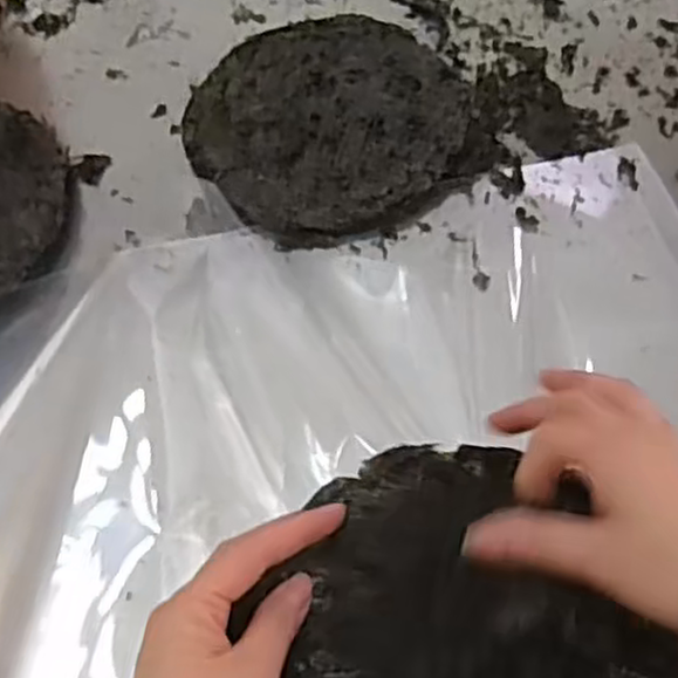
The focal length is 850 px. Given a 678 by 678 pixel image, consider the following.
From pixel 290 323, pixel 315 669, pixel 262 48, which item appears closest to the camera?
pixel 315 669

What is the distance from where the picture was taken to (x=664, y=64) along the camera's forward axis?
649mm

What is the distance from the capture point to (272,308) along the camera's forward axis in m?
0.526

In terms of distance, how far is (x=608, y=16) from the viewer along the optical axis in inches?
26.96

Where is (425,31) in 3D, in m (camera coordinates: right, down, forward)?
(0.072, -0.251, 0.690)

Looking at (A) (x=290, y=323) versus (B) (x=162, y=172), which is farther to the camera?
(B) (x=162, y=172)

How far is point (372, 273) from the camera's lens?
0.564m

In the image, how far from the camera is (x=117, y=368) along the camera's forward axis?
1.758 ft

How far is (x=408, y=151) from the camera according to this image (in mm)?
592

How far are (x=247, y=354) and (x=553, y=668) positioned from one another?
0.817ft

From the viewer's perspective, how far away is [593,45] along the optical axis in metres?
0.668

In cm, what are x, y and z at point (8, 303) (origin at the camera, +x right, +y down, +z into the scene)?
(-21.1, -2.3, 58.8)

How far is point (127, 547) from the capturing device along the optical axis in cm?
46.7

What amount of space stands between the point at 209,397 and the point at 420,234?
0.189 m

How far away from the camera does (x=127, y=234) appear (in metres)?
0.606

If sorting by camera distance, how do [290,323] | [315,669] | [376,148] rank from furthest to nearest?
1. [376,148]
2. [290,323]
3. [315,669]

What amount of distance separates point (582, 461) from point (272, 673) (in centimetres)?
14.9

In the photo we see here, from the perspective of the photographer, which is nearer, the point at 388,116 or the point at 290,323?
the point at 290,323

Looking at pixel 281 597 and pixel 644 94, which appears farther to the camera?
pixel 644 94

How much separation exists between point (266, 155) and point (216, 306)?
14.9 centimetres

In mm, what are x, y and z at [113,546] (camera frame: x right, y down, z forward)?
(-116, 109, 467)

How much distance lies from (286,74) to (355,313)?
21.7 centimetres

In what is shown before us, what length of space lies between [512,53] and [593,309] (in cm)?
25.2
